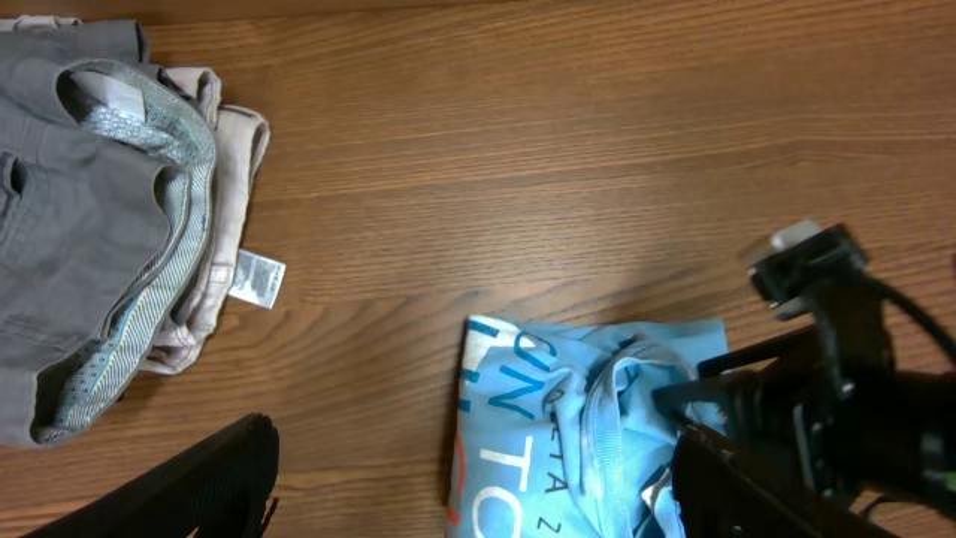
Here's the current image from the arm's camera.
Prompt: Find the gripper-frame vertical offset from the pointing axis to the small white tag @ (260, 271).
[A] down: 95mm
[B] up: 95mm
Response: [A] down: 95mm

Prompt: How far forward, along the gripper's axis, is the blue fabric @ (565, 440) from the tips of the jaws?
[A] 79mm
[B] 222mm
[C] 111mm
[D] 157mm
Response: [D] 157mm

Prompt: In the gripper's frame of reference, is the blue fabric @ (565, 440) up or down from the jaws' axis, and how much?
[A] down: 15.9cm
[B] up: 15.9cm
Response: [A] down: 15.9cm

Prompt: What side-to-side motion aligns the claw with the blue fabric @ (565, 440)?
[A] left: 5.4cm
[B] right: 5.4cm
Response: [B] right: 5.4cm

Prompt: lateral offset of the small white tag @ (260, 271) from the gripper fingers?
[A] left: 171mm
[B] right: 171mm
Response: [A] left: 171mm

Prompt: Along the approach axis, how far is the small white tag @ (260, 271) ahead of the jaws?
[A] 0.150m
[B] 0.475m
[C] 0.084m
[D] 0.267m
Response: [D] 0.267m

